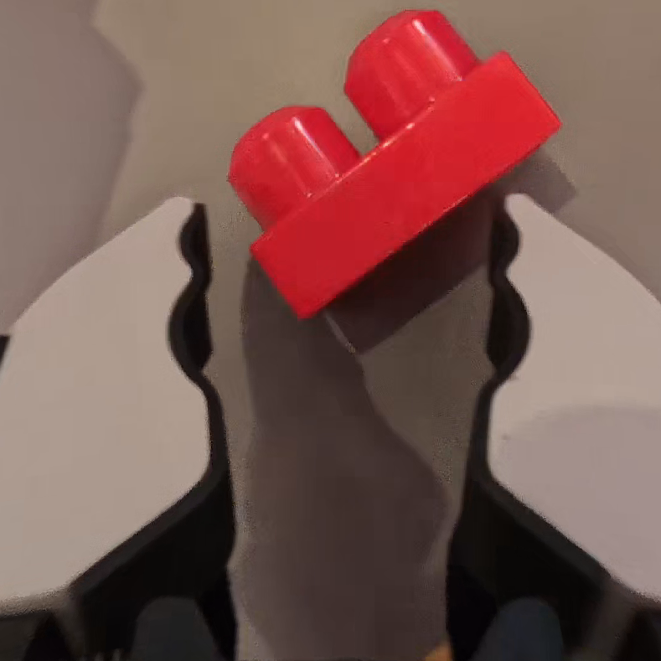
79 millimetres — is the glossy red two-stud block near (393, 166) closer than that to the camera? No
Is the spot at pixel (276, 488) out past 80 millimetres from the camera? Yes
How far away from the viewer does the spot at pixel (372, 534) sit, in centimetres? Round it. 17 centimetres
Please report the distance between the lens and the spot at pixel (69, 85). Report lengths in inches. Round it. 7 inches
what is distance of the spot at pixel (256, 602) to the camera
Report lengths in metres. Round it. 0.17 metres
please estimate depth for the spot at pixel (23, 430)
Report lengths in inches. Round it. 3 inches
